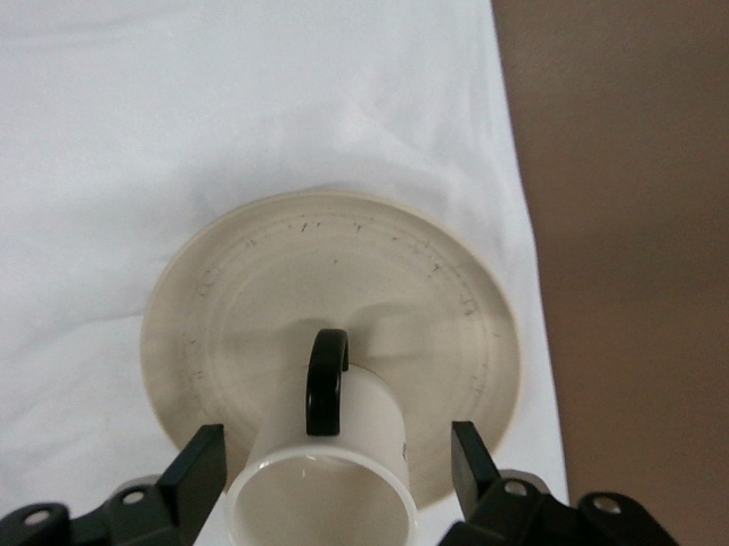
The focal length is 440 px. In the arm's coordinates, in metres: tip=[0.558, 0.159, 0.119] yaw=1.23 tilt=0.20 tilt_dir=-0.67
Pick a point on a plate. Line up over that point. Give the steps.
Plate: at (289, 266)
Going straight down, the gripper lands at: (359, 315)
Error right in the image ≈ -0.041 m
Error up in the image ≈ 0.031 m
Image right, in the arm's axes = (cos(yaw), sin(yaw)) = (cos(1.23), sin(1.23)) = (0.334, 0.942)
Image up, in the arm's axes = (-sin(yaw), cos(yaw)) = (-0.942, 0.334)
Move = error right × image right + error up × image up = -0.041 × (0.334, 0.942) + 0.031 × (-0.942, 0.334) = (-0.043, -0.028) m
Target = tip + move = (0.558, 0.159) + (-0.043, -0.028) = (0.515, 0.131) m
Distance to move = √((-0.043)² + (-0.028)²) = 0.051 m
Lined up before moving (within 0.02 m)? 0.051 ≥ 0.02, so no
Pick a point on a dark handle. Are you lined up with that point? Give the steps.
Dark handle: at (330, 352)
Going straight down, the gripper lands at: (359, 315)
Error right in the image ≈ -0.011 m
Error up in the image ≈ 0.000 m
Image right, in the arm's axes = (cos(yaw), sin(yaw)) = (cos(1.23), sin(1.23)) = (0.334, 0.942)
Image up, in the arm's axes = (-sin(yaw), cos(yaw)) = (-0.942, 0.334)
Move = error right × image right + error up × image up = -0.011 × (0.334, 0.942) + 0.000 × (-0.942, 0.334) = (-0.004, -0.010) m
Target = tip + move = (0.558, 0.159) + (-0.004, -0.010) = (0.554, 0.149) m
Distance to move = √((-0.004)² + (-0.010)²) = 0.011 m
Lined up (within 0.02 m)? 0.011 < 0.02, so yes
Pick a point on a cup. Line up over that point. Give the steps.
Cup: at (322, 480)
Going straight down, the gripper lands at: (359, 315)
Error right in the image ≈ -0.026 m
Error up in the image ≈ -0.115 m
Image right, in the arm's axes = (cos(yaw), sin(yaw)) = (cos(1.23), sin(1.23)) = (0.334, 0.942)
Image up, in the arm's axes = (-sin(yaw), cos(yaw)) = (-0.942, 0.334)
Move = error right × image right + error up × image up = -0.026 × (0.334, 0.942) + (-0.115) × (-0.942, 0.334) = (0.100, -0.063) m
Target = tip + move = (0.558, 0.159) + (0.100, -0.063) = (0.658, 0.096) m
Distance to move = √(0.100² + (-0.063)²) = 0.118 m
Lined up before moving (within 0.02 m)? 0.118 ≥ 0.02, so no
